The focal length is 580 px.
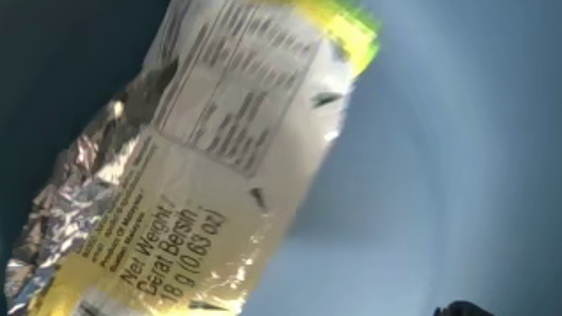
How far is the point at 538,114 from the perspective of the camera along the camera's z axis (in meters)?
0.141

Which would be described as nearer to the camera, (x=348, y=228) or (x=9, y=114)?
(x=9, y=114)

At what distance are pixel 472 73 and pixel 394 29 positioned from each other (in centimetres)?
2.1

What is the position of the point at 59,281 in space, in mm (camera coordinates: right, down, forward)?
(-45, 25, 113)

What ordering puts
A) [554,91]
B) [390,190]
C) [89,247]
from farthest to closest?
[390,190], [554,91], [89,247]

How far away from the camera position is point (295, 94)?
12.1cm

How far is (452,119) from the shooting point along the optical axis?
0.151 metres

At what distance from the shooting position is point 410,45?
0.145 meters

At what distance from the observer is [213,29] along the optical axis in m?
0.118

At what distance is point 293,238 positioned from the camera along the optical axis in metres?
0.155

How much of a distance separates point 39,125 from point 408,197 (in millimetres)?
96

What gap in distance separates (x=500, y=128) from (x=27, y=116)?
0.114 m

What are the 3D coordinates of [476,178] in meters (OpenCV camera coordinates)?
(0.048, 0.005, 0.154)

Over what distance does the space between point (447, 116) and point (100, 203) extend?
3.48 inches

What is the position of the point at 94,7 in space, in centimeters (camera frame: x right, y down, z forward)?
(-4.5, -3.7, 13.4)

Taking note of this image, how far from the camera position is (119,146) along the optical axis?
0.377 feet

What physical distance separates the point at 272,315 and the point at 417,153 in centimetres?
5.6

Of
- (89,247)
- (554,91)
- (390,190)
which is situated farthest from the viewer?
(390,190)

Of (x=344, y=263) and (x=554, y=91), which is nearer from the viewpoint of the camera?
(x=554, y=91)

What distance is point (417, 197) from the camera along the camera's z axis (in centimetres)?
15.7

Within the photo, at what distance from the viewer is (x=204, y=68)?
0.117 metres

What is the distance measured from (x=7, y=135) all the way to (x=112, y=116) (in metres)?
0.035

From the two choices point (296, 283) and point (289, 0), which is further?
point (296, 283)
